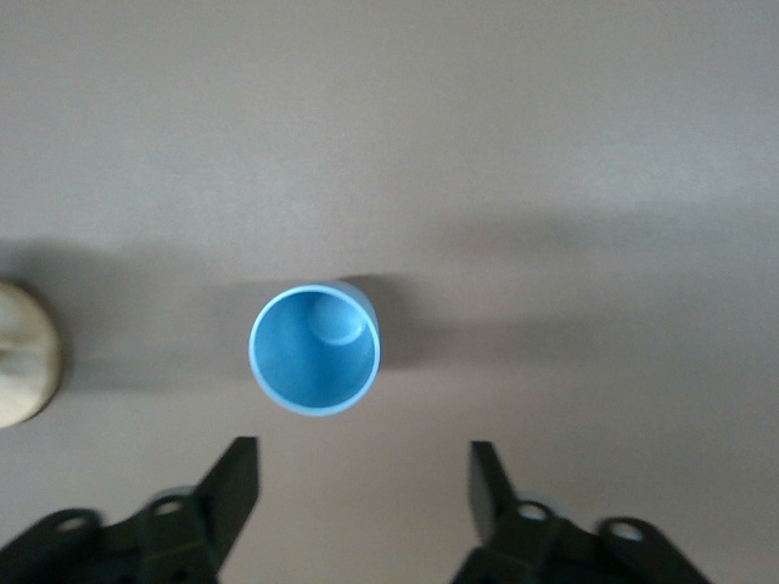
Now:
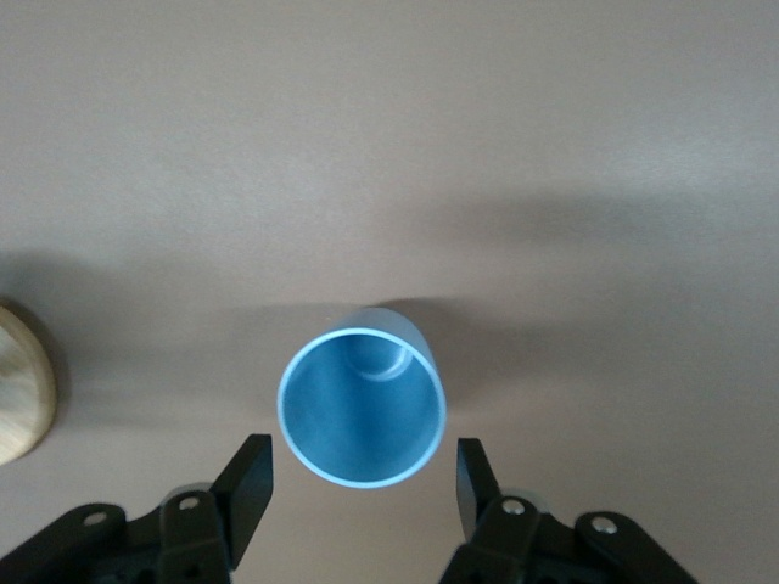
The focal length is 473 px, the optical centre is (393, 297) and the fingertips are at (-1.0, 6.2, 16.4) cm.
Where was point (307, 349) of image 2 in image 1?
[270, 304]
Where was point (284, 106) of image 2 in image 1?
[257, 116]
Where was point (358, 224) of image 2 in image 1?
[319, 213]
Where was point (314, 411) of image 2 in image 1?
[277, 349]
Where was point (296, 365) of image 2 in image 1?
[262, 317]
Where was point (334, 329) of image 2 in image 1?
[292, 289]
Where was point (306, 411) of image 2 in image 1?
[270, 350]
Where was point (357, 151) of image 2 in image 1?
[317, 153]
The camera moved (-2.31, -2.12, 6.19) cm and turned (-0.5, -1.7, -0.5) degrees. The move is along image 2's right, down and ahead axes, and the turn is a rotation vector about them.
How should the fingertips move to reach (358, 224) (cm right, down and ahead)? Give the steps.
Match in image 1: (319, 213)
Lens distortion: small
Corrected for the turn = (319, 213) rotated by (0.5, 1.7, 0.5) degrees = (334, 209)
Shift in x = 334 - 358 = -24 px
Pixels from centre = 334 - 393 = -59 px
Depth = (focal length × move right - pixels from centre × move ahead) / shift = (473 × (-2.31) - (-59) × 6.19) / (-24) = (-1092.63 - (-365.21)) / (-24) = -727.42 / (-24) = 30.3 cm
Right of the camera = (x - centre x) × depth / focal length = (358 - 393) × 30.3 / 473 = -2.2 cm
Down from the camera = (y - centre y) × depth / focal length = (224 - 297) × 30.3 / 473 = -4.7 cm
Offset = (right, down, depth) - fingertips = (-2.2, -4.7, 30.3) - (-1.0, 6.2, 16.4) = (-1.2, -10.9, 13.9) cm
If I closed now, would that point be between the fingertips? no
